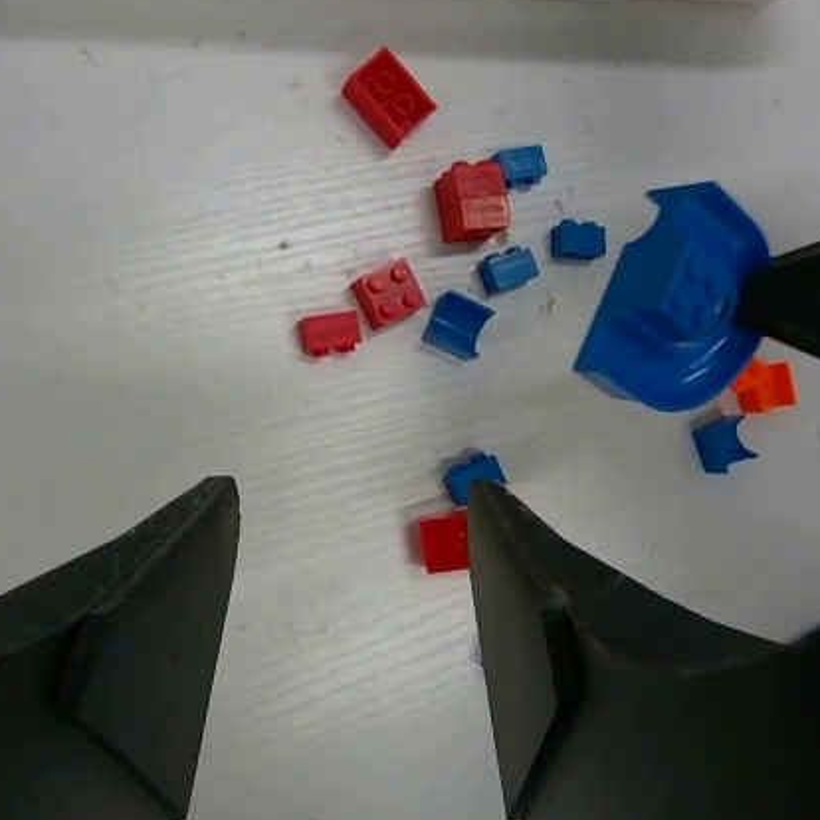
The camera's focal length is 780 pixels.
If this image were a map with north pointing up, which of the small red brick @ (442, 545) or the chunkier red brick @ (472, 199) would lie further north?
The chunkier red brick
Suppose this picture is shown in an ordinary, unmirrored preview. Does the orange brick @ (765, 387) appear on the right or left side of the small red brick @ (442, 545)?
Right
If this photo were mirrored by mistake, on which side of the small blue brick @ (577, 240) would the lone red brick @ (389, 98) appear, right or left?
Right
A horizontal scan of the image sees the orange brick @ (765, 387) before the small blue brick @ (577, 240). At which edge, left or right, does the scan finish?
Left
